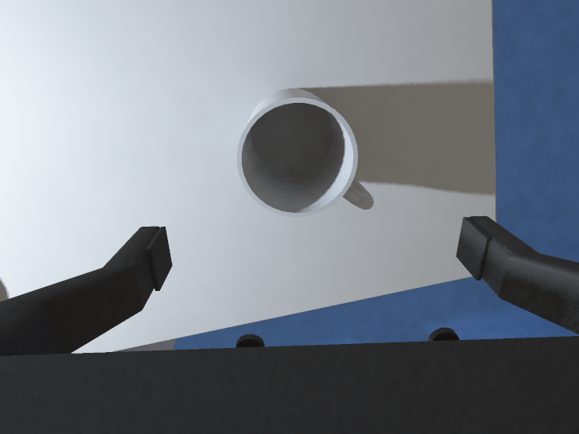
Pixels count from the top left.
With respect to the fingers, point column 58, row 100 is located on the left.
Judging by the wrist camera, the tool tip reaches alignment with point column 120, row 33 by moving up.
For alignment with point column 5, row 231, the direction of travel is left.
Point column 120, row 33 lies to the gripper's left.
The gripper's remaining advance to be level with point column 120, row 33 is 8 in.
For the jaws to point directly at point column 58, row 100, the camera frame direction is up.
Measured along the approach axis, the fingertips are short of the mug by 8 in.
